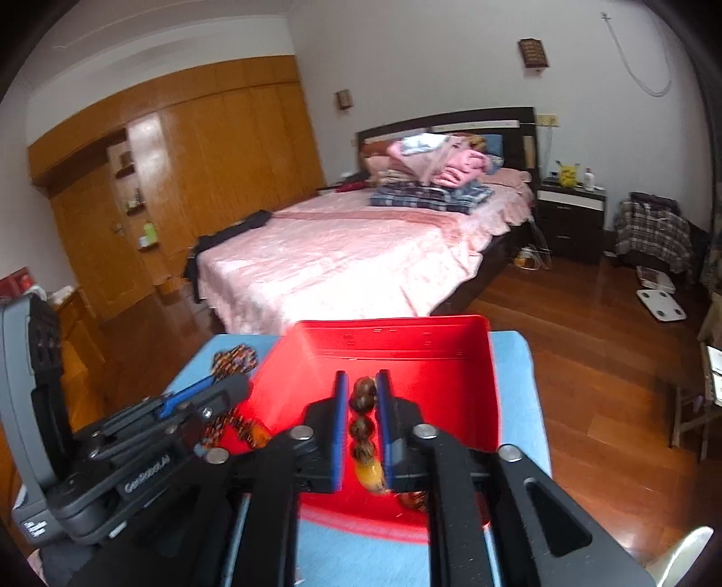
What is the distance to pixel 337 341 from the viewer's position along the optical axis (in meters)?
0.370

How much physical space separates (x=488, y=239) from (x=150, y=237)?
317.1 cm

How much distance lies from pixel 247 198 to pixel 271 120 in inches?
42.65

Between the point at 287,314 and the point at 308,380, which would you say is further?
the point at 287,314

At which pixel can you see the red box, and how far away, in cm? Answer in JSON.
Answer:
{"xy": [451, 384], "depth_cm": 30.5}

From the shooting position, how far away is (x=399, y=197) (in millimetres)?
1308

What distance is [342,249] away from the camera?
0.938 meters

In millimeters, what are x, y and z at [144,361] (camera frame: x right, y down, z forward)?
(-1649, 409, 1607)

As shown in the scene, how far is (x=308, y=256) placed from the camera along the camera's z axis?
936 millimetres

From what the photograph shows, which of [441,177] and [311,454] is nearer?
[311,454]

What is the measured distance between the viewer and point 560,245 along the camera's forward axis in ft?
4.718

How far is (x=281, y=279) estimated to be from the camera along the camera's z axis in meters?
0.796

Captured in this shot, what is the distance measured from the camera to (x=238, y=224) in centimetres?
169.7

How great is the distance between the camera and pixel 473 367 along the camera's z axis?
11.76 inches

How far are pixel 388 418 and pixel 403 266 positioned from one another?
2.756 ft

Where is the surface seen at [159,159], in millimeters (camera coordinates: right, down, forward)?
(-2143, -1583, 2047)

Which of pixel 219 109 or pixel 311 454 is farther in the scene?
pixel 219 109

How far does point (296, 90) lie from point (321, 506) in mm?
4091
